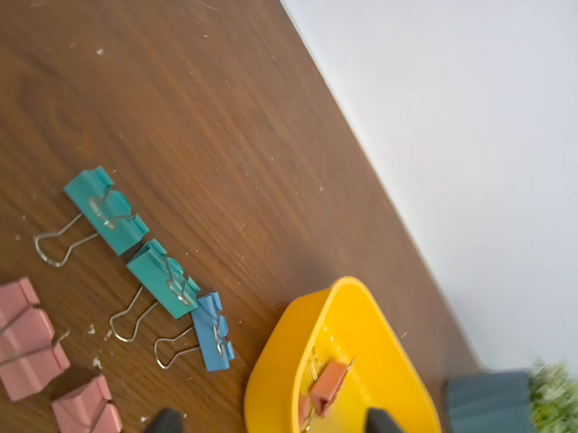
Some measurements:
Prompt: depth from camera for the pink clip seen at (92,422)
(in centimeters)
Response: Close to 16.6 cm.

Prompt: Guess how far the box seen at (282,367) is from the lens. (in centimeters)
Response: About 23.9 cm from the camera.

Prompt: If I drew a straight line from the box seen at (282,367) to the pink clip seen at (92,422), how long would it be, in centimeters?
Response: Estimated: 12.4 cm.

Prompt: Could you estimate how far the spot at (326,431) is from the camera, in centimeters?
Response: Its depth is about 32.3 cm.

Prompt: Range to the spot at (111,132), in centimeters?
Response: The depth is 23.4 cm.

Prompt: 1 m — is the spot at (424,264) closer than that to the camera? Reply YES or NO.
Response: YES

